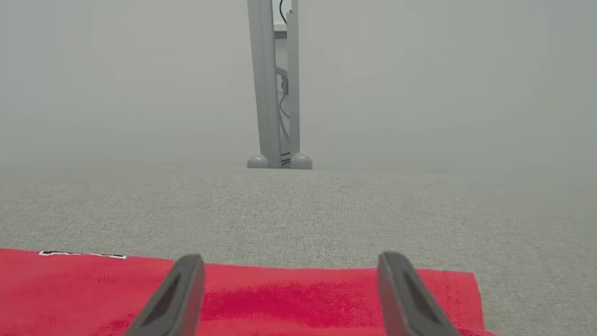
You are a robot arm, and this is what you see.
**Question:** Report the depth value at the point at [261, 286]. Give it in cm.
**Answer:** 24.1 cm

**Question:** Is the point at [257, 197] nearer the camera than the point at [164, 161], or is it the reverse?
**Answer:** the point at [257, 197]

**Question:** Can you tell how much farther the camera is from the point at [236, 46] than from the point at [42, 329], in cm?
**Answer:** 47.8 cm

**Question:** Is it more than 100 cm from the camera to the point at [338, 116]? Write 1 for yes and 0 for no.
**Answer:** 0

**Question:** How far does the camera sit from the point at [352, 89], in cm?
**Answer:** 72.0 cm

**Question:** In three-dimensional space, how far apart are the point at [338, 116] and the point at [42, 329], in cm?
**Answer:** 58.8 cm

